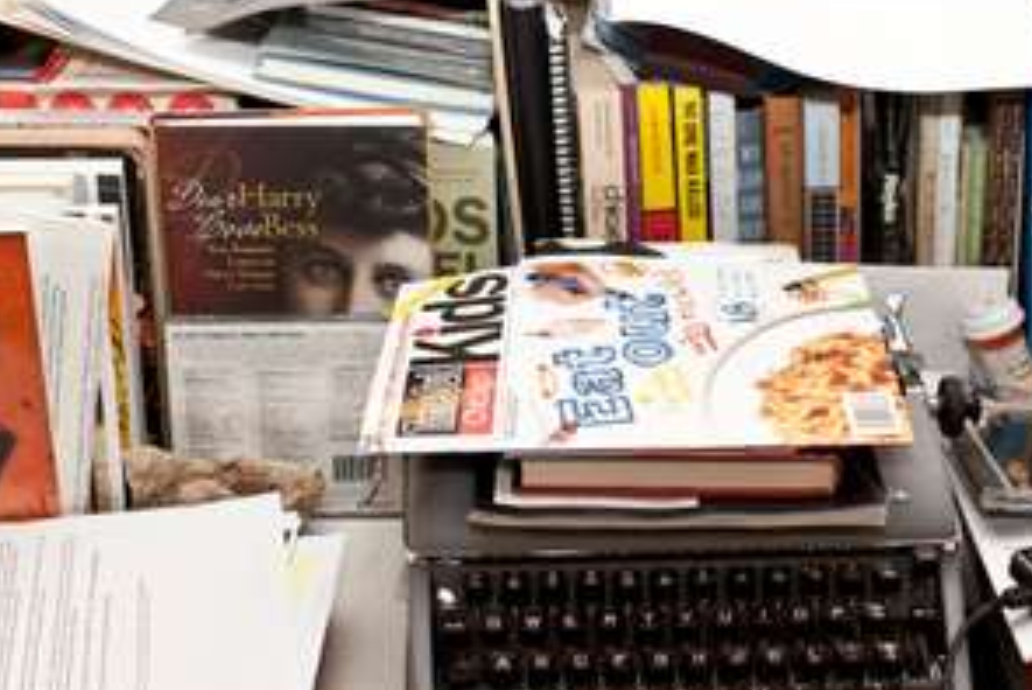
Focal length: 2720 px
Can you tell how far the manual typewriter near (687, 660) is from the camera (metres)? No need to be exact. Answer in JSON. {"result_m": 1.36}
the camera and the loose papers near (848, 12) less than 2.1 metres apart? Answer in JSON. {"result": true}
